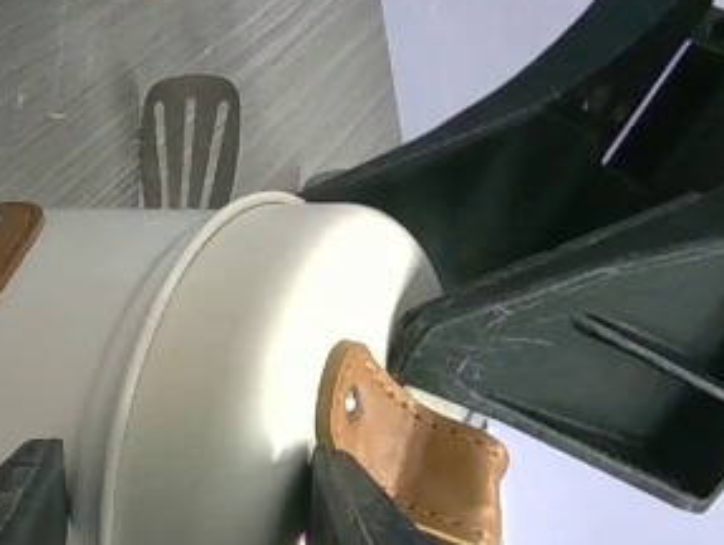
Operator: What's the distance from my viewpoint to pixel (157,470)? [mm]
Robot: 141
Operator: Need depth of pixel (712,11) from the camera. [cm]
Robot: 24
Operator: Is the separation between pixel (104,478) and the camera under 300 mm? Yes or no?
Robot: Yes.
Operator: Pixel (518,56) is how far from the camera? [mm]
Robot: 618
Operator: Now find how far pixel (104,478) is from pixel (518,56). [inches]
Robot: 20
